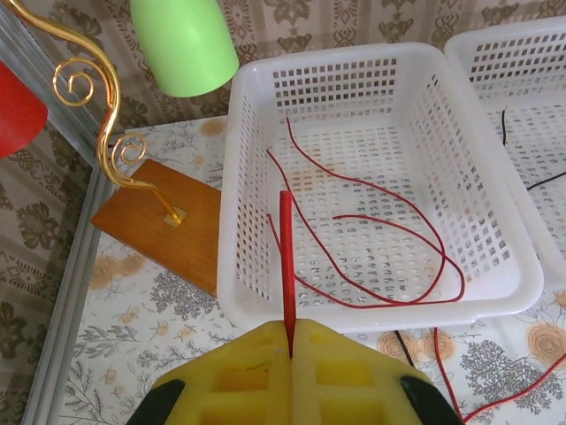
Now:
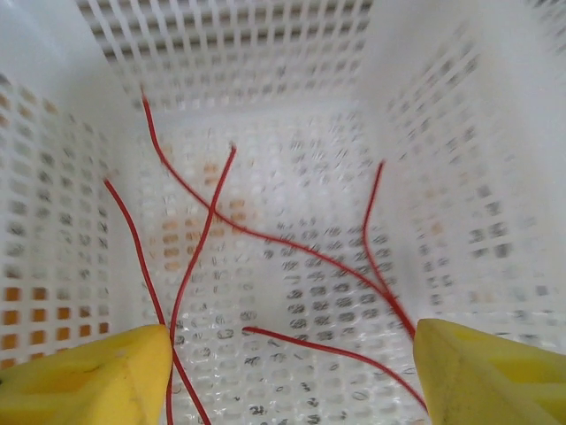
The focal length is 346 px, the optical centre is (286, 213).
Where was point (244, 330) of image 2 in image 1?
[334, 217]
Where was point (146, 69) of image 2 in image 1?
[291, 103]
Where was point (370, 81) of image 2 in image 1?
[398, 110]
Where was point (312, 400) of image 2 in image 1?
[370, 249]
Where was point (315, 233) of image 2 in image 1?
[370, 177]
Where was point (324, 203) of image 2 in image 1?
[375, 165]
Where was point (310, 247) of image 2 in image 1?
[368, 182]
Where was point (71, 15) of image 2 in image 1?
[270, 78]
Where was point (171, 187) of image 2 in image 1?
[296, 158]
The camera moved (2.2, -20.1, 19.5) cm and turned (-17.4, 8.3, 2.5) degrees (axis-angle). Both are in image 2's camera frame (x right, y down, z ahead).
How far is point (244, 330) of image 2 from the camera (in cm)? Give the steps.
Match in image 1: (334, 217)
Lens distortion: small
With the camera's turn undone = (334, 217) rotated by (17.4, -8.3, -2.5) degrees = (282, 108)
Disparity in y = 108 − 330 = -222 px
Pixels from centre = 108 − 213 = -105 px
Depth = (focal length × move down − pixels from centre × move ahead) / disparity = (346 × (-20.1) − (-105) × 19.5) / (-222) = (-6954.6 − (-2047.5)) / (-222) = -4907.1 / (-222) = 22.1 cm
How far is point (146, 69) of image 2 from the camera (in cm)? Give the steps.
Match in image 1: (291, 103)
Lens distortion: small
With the camera's turn undone = (291, 103) rotated by (17.4, -8.3, -2.5) degrees = (229, -31)
Disparity in y = -31 − 69 = -100 px
Pixels from centre = -31 − 213 = -244 px
Depth = (focal length × move down − pixels from centre × move ahead) / disparity = (346 × (-20.1) − (-244) × 19.5) / (-100) = (-6954.6 − (-4758)) / (-100) = -2196.6 / (-100) = 22.0 cm
